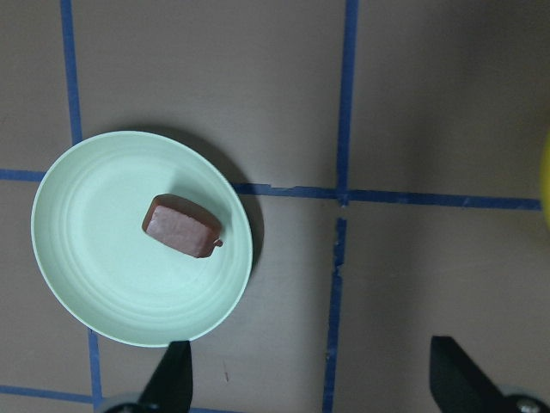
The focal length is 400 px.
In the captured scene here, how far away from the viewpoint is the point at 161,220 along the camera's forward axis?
32.3 cm

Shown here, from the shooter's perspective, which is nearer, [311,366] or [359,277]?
[359,277]

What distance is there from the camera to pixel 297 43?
0.330 m

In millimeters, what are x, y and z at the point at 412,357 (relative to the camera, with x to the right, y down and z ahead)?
(131, 145, 386)

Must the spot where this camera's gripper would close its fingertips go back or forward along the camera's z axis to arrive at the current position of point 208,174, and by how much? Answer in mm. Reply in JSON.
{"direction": "forward", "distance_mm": 183}

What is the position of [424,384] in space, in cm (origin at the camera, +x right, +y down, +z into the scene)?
(14.5, 17.3, 39.2)

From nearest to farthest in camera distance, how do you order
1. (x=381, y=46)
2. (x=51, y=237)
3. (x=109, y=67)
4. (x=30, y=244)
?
(x=381, y=46)
(x=109, y=67)
(x=51, y=237)
(x=30, y=244)

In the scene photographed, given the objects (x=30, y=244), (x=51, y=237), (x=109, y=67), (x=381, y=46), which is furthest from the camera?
(x=30, y=244)

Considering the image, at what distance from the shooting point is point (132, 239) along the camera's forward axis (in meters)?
0.377

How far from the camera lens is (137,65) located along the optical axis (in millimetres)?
345

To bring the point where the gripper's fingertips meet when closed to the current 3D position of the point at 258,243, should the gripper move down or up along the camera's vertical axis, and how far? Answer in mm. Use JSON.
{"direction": "up", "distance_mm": 24}

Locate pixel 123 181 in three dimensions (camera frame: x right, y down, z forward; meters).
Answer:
(-0.140, -0.024, 0.364)

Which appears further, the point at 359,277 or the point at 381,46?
the point at 359,277

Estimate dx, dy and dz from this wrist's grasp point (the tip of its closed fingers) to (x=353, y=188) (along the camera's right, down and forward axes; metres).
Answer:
(0.055, -0.075, 0.193)

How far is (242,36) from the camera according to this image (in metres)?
0.332

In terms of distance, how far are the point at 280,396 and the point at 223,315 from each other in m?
0.119

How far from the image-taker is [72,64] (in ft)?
1.145

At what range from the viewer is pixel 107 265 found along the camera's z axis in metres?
0.384

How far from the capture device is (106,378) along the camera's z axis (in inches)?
16.60

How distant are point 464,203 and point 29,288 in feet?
1.405

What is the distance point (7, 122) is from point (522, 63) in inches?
17.70

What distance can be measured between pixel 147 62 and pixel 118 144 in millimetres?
75

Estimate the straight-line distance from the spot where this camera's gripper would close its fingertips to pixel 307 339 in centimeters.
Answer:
24.3

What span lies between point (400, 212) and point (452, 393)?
0.239m

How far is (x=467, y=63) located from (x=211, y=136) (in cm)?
22.1

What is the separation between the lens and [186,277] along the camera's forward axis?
1.252 ft

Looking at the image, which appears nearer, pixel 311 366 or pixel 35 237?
pixel 35 237
